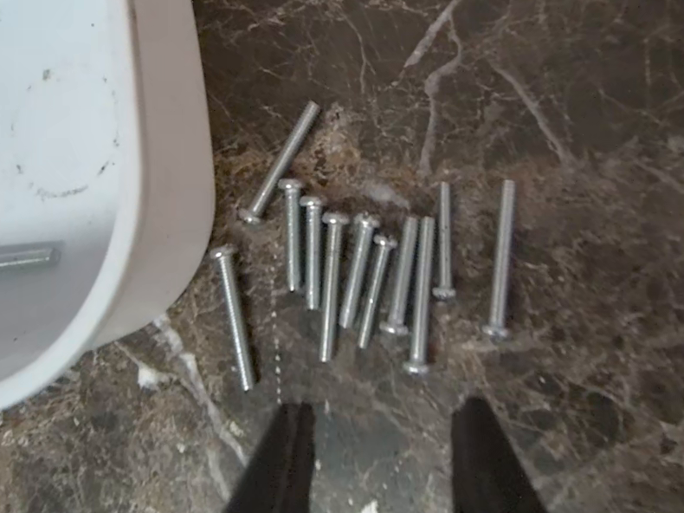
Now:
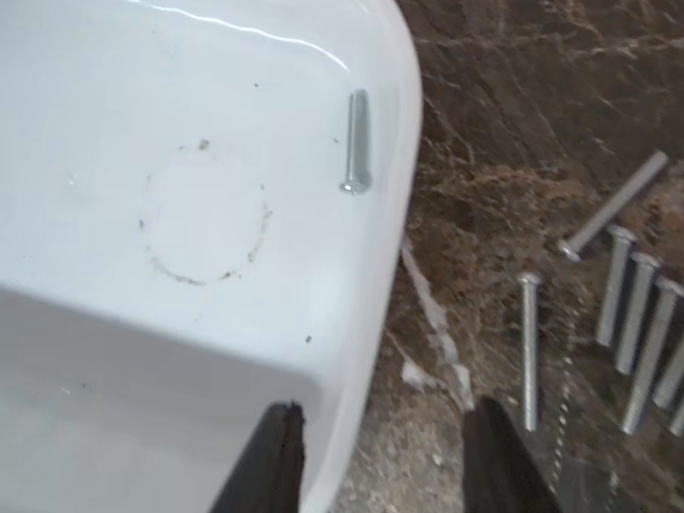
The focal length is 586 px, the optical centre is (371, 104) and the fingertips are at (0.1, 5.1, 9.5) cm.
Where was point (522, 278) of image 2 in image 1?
[219, 253]
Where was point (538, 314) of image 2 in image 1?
[239, 283]
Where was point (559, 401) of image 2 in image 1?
[272, 354]
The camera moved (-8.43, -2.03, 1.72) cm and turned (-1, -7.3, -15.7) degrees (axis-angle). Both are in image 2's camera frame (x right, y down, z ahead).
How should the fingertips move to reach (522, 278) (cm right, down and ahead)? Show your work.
Match in image 1: (219, 253)
Lens distortion: small
With the camera's turn undone = (219, 253) rotated by (1, 7.3, 15.7) degrees = (264, 203)
Shift in x = 264 − 522 = -258 px
Pixels from centre = 264 − 371 = -107 px
Depth = (focal length × move right − pixels from centre × move ahead) / shift = (586 × (-8.43) − (-107) × 1.72) / (-258) = (-4939.98 − (-184.04)) / (-258) = -4755.94 / (-258) = 18.4 cm
Right of the camera ≈ 4.7 cm
Down from the camera ≈ 5.1 cm
Offset = (right, down, depth) − fingertips = (4.7, 5.1, 18.4) − (0.1, 5.1, 9.5) = (4.6, 0.0, 8.9) cm
Would the fingertips close on that exact spot? no
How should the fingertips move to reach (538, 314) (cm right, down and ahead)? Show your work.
Match in image 1: (239, 283)
Lens distortion: small
With the camera's turn undone = (239, 283) rotated by (1, 7.3, 15.7) degrees = (275, 237)
Shift in x = 275 − 538 = -263 px
Pixels from centre = 275 − 371 = -96 px
Depth = (focal length × move right − pixels from centre × move ahead) / shift = (586 × (-8.43) − (-96) × 1.72) / (-263) = (-4939.98 − (-165.12)) / (-263) = -4774.86 / (-263) = 18.2 cm
Right of the camera ≈ 5.2 cm
Down from the camera ≈ 6.1 cm
Offset = (right, down, depth) − fingertips = (5.2, 6.1, 18.2) − (0.1, 5.1, 9.5) = (5.1, 1.0, 8.7) cm
Would the fingertips close on that exact spot? no
